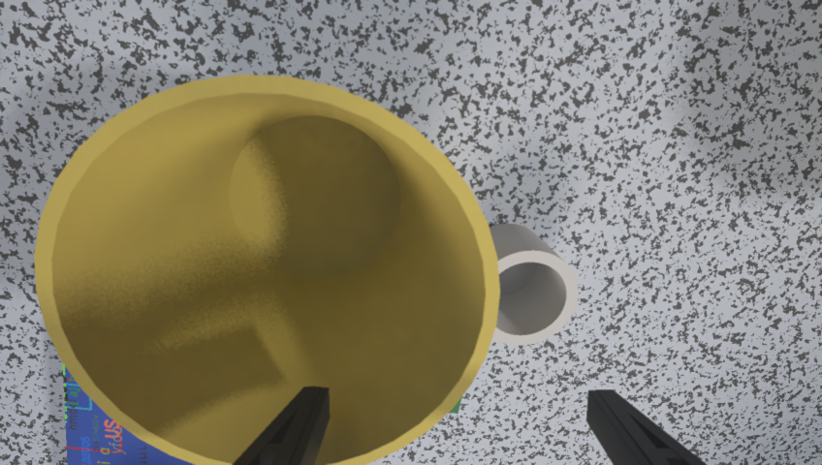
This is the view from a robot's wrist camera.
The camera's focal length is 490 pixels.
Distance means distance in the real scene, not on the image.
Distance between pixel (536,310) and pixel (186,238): 0.116 m
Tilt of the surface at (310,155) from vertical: 90°
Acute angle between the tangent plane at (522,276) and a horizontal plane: 0°
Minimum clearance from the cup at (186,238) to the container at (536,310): 0.019 m
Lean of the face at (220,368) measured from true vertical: 11°
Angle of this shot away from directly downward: 22°
